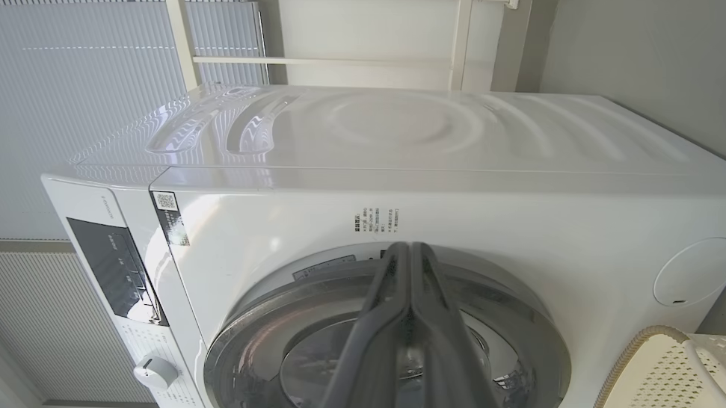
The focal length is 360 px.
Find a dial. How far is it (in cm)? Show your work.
Pixel: (154, 373)
Edges: (142, 360), (169, 385)
Size in pixels = sqrt((169 - 142)^2 + (385 - 360)^2) = 37 px
Physical size: about 4.9 cm
Depth = focal length * physical size / size in pixels = 360 * 4.9 / 37 = 47.7 cm
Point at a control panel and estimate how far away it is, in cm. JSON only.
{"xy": [111, 264], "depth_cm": 39.6}
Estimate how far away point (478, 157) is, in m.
0.422
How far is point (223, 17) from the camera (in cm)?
97.9
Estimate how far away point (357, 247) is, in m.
0.391
